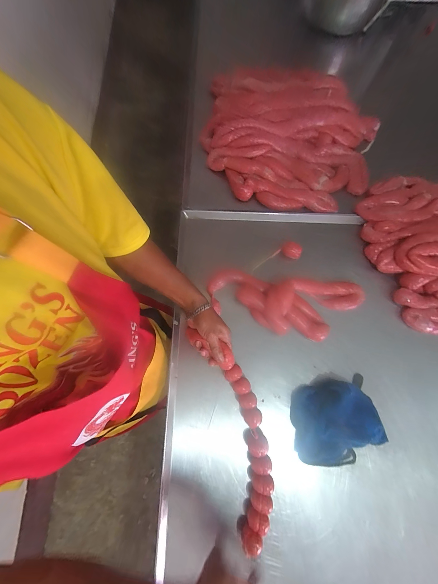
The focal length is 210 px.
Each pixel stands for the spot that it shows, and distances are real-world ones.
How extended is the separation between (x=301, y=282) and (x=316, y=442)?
332 millimetres

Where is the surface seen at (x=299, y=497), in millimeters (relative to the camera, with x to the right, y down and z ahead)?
(160, 409, 409)

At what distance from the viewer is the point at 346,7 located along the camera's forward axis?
621 millimetres

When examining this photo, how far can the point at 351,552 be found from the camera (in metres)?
0.382

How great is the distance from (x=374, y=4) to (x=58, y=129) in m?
1.096

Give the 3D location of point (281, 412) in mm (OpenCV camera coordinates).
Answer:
(135, 259, 440)

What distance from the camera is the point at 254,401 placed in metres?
0.419

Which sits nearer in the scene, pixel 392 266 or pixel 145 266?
pixel 145 266

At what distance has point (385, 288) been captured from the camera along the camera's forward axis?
0.518 metres

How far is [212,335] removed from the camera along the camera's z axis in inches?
15.81

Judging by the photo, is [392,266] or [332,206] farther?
[332,206]

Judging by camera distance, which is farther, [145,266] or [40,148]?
[145,266]

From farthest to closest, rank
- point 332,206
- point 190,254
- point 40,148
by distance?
point 190,254 → point 332,206 → point 40,148

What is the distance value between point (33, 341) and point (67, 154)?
19.3cm

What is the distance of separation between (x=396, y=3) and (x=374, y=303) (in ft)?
3.694

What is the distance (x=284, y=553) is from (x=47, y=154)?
70.5 centimetres

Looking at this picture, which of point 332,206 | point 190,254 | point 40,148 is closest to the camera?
point 40,148

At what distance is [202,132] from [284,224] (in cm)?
38.6

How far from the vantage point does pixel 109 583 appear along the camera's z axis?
0.800ft

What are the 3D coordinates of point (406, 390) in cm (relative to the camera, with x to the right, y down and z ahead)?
(43.4, 22.8, 47.6)

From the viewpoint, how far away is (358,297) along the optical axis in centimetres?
48.7

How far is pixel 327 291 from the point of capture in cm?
50.2

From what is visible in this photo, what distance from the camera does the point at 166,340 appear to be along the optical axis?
1.686 ft
